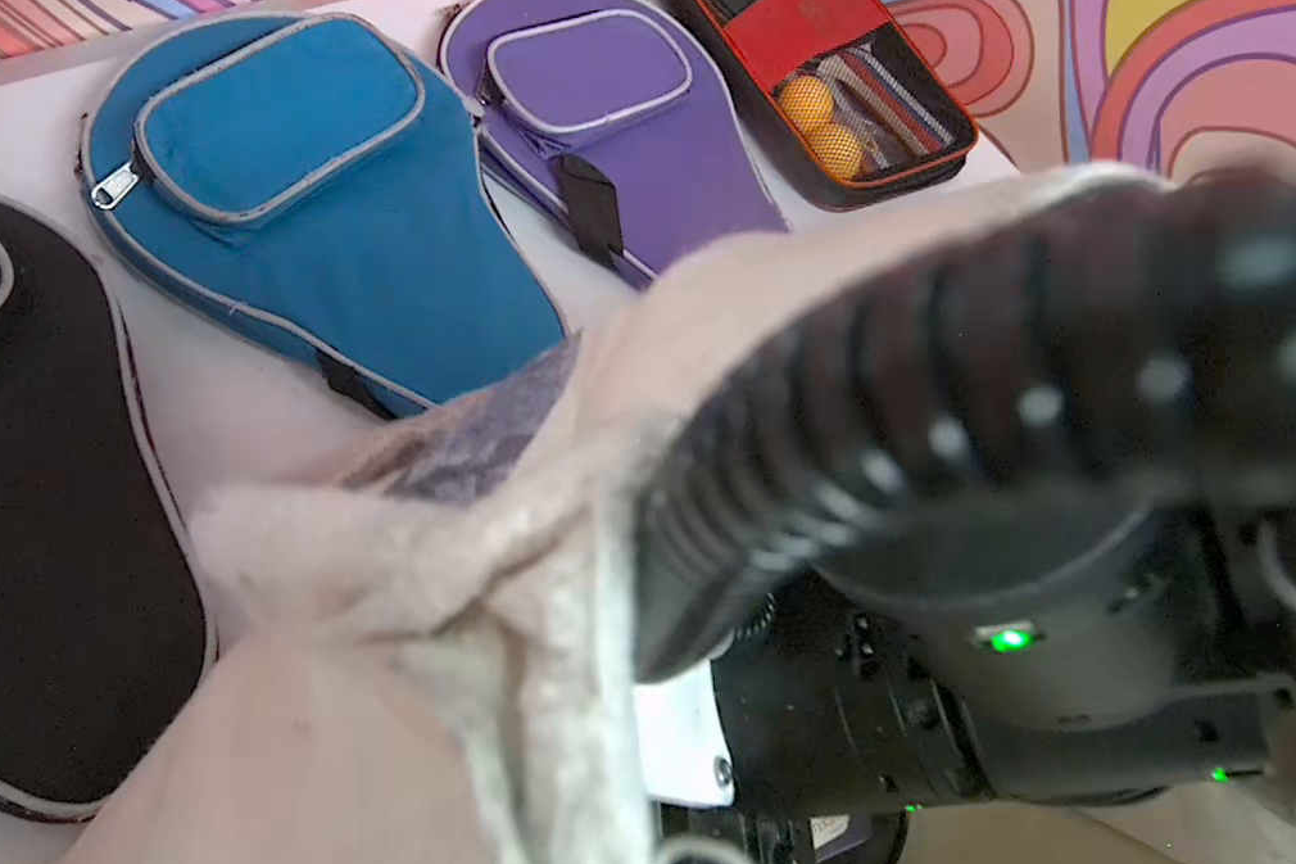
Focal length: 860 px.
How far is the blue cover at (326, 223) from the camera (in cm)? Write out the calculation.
Real span ≈ 17.4 cm
Opposite edges: (249, 338), (431, 69)
Apparent span = √((431 - 249)² + (338 - 69)²) = 325 px
Depth = focal length · real span / apparent span = 860 · 17.4 / 325 = 46.0 cm
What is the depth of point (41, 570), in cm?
32.7
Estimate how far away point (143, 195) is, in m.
0.42
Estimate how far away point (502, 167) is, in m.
0.53
